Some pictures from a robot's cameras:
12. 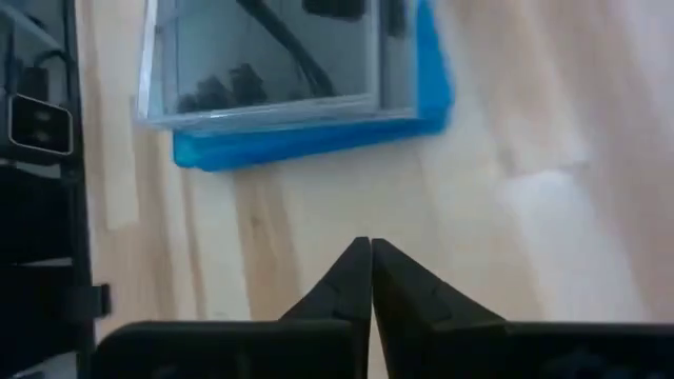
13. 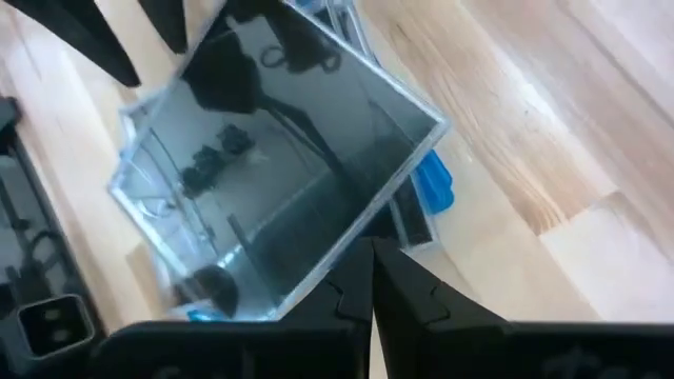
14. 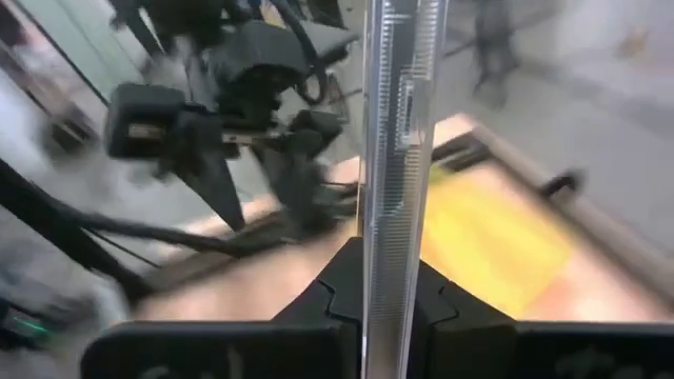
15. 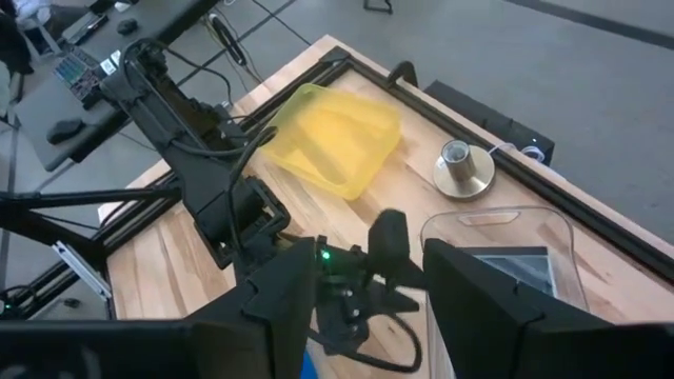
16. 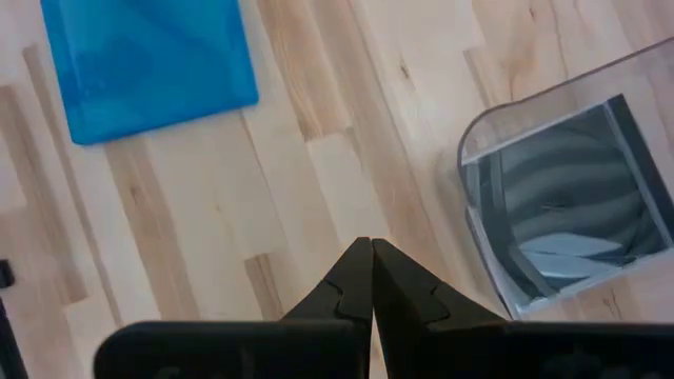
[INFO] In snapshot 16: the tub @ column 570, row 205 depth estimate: 258mm
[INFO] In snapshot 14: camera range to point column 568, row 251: 449mm
